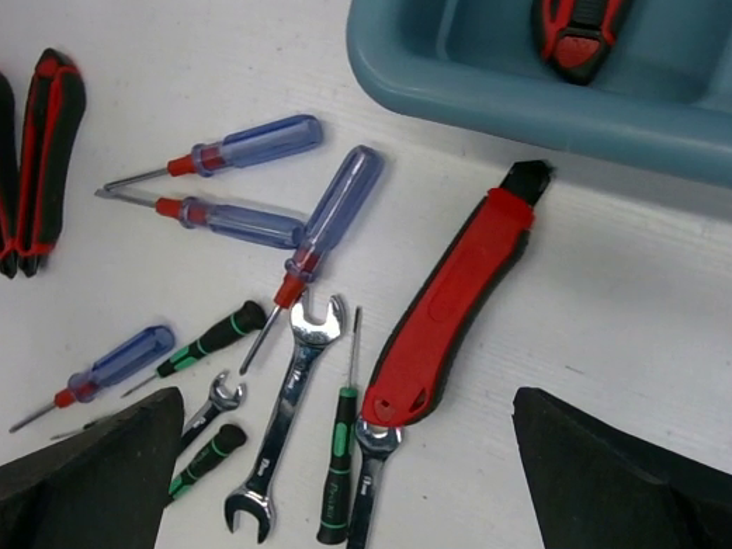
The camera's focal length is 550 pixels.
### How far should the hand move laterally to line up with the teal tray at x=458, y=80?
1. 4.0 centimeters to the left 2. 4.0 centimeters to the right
2.

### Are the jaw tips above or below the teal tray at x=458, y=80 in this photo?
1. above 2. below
2.

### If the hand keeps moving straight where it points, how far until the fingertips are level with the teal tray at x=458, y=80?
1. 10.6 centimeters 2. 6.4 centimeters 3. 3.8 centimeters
1.

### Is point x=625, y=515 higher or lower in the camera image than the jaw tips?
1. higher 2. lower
2.

